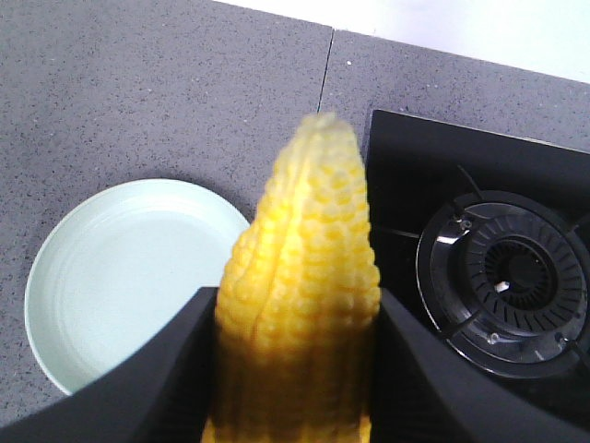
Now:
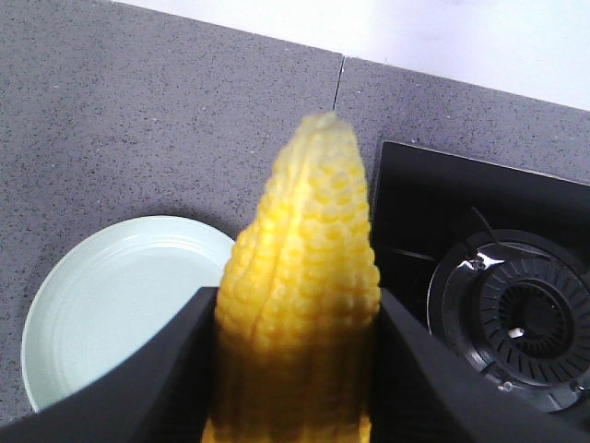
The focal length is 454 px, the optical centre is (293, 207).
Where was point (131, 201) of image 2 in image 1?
[128, 168]
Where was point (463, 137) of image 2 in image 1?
[450, 105]
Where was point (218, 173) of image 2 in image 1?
[212, 141]
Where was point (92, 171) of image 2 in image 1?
[90, 139]
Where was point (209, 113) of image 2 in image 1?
[203, 84]
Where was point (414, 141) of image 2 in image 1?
[403, 109]
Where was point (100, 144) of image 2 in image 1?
[97, 114]
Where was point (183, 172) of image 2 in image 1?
[179, 140]
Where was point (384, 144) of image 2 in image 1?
[374, 112]
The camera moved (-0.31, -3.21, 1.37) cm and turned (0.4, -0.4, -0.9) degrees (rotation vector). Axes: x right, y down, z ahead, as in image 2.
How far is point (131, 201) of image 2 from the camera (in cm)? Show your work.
Match in image 1: (128, 168)
Lens distortion: small
Without the rotation = (128, 168) rotated by (-0.4, 0.4, 0.9) degrees = (132, 169)
Parallax in y = 169 - 201 = -32 px
Pixels from centre = 169 - 207 = -38 px
Depth = (focal length * move down - pixels from centre * move ahead) / parallax = (454 * (-3.21) - (-38) * 1.37) / (-32) = (-1457.34 - (-52.06)) / (-32) = -1405.28 / (-32) = 43.9 cm
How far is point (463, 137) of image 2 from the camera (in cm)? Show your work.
Match in image 1: (450, 105)
Lens distortion: small
Without the rotation = (450, 105) rotated by (-0.4, 0.4, 0.9) degrees = (455, 111)
Parallax in y = 111 - 137 = -26 px
Pixels from centre = 111 - 207 = -96 px
Depth = (focal length * move down - pixels from centre * move ahead) / parallax = (454 * (-3.21) - (-96) * 1.37) / (-26) = (-1457.34 - (-131.52)) / (-26) = -1325.82 / (-26) = 51.0 cm
